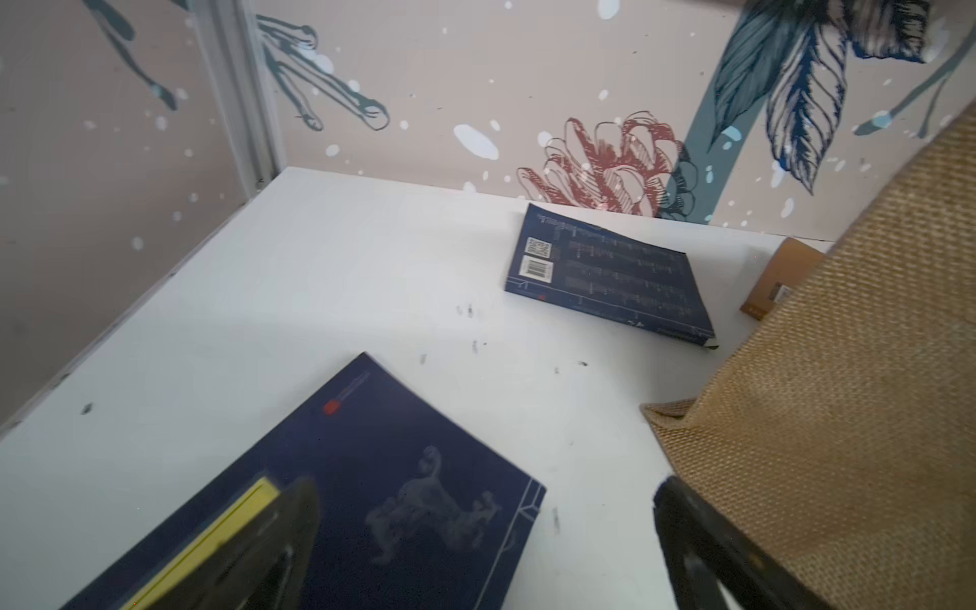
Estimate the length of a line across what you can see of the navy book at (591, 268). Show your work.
True size ≈ 18.5 cm
Endpoints: (516, 246), (702, 301)
Apparent size = √((702 − 516)² + (301 − 246)²) = 194 px
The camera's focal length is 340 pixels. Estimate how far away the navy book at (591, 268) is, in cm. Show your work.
Depth = focal length × true size ÷ apparent size = 340 × 18.5 ÷ 194 = 32.4 cm
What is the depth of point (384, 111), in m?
0.43
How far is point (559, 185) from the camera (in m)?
0.49
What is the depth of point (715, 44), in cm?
40.0
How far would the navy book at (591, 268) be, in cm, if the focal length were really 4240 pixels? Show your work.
Depth = focal length × true size ÷ apparent size = 4240 × 18.5 ÷ 194 = 404.3 cm
